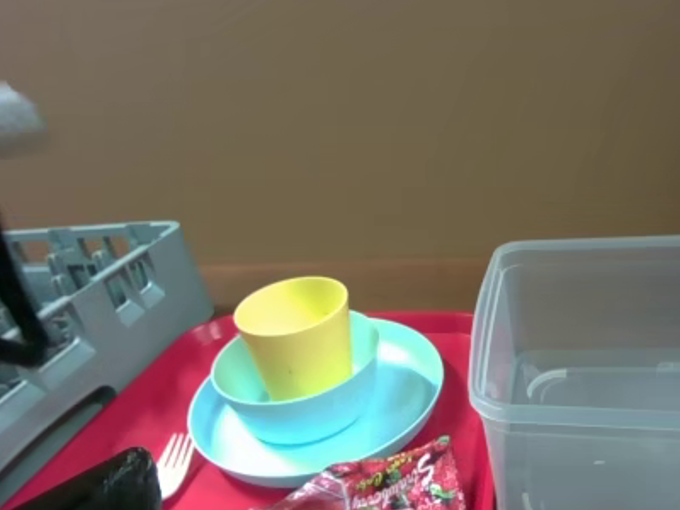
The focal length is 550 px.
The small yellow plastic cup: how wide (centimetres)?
It measures about 6.2 centimetres.
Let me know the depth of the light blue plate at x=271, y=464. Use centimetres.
Estimated at 34.8 centimetres.
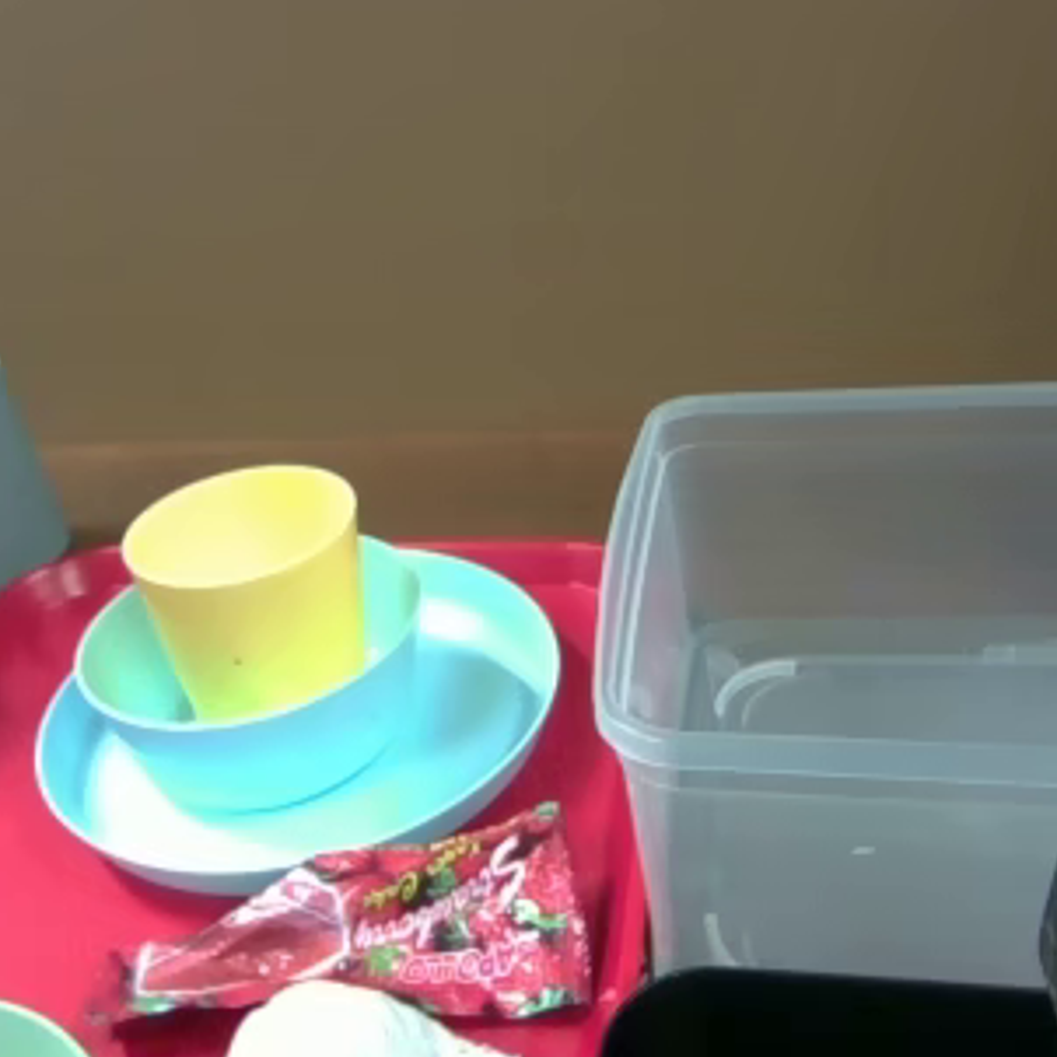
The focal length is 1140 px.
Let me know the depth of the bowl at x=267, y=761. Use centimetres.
Estimated at 34.6 centimetres.
